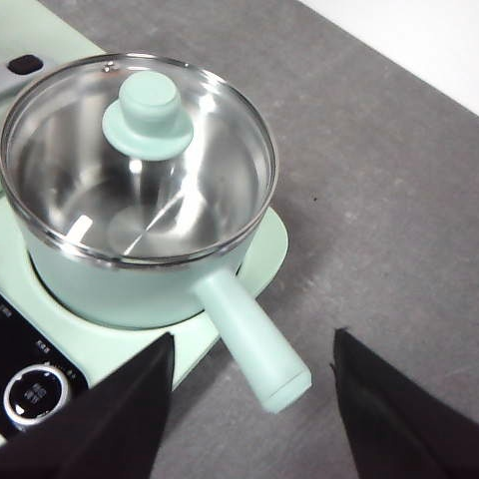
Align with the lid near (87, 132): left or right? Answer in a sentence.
I'm going with left.
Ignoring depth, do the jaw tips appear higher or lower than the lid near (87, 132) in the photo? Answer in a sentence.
The jaw tips are lower in the photo.
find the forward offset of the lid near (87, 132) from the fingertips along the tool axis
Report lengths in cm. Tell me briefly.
Something like 18.6 centimeters.
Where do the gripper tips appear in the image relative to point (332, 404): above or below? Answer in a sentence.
In the image, the gripper tips are above point (332, 404).
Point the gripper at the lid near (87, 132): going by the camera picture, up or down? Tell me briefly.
Up, in the image.
